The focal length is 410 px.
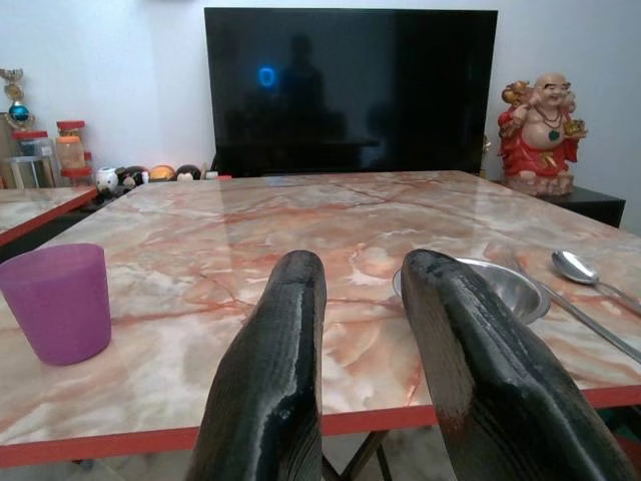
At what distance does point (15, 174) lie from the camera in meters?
1.361

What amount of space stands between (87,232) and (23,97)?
1.325 meters

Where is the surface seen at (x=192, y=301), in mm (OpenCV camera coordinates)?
(-132, 71, 422)

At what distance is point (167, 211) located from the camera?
773mm

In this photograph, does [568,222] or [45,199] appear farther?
[45,199]

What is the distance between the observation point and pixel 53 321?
0.303 m

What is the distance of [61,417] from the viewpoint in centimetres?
27.1

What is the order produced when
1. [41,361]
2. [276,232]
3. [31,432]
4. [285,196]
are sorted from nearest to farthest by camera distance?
[31,432], [41,361], [276,232], [285,196]

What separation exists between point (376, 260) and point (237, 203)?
39.4 centimetres

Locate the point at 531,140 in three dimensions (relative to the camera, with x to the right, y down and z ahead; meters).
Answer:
(0.819, -0.356, 1.540)

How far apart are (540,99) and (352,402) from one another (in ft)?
5.352

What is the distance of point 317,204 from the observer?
792mm

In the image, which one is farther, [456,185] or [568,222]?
[456,185]

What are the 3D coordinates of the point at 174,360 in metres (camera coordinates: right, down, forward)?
(-0.117, 0.103, 0.327)

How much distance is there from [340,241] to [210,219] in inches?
10.08

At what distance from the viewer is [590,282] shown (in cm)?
42.5

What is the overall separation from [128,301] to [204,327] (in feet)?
0.364

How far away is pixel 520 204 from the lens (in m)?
0.766

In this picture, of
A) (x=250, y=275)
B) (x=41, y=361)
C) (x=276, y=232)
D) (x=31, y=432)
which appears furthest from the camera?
(x=276, y=232)

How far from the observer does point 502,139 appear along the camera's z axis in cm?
158.4

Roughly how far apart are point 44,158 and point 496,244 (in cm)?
150.5

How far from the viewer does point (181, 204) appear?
829mm

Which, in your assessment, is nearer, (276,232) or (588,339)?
(588,339)
